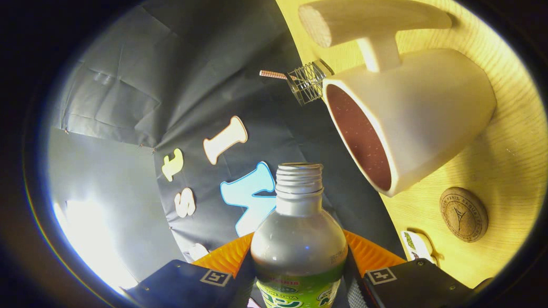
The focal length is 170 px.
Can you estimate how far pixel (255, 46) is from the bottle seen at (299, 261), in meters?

approximately 0.849 metres

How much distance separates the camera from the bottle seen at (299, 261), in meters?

approximately 0.078 metres

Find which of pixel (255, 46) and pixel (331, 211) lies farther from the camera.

pixel (255, 46)

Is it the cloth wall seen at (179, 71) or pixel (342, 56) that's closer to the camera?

pixel (342, 56)

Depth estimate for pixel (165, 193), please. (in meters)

approximately 1.041 metres

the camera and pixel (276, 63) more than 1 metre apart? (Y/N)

N

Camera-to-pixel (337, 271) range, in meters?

approximately 0.081 metres

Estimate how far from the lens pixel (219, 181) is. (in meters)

approximately 0.791 metres

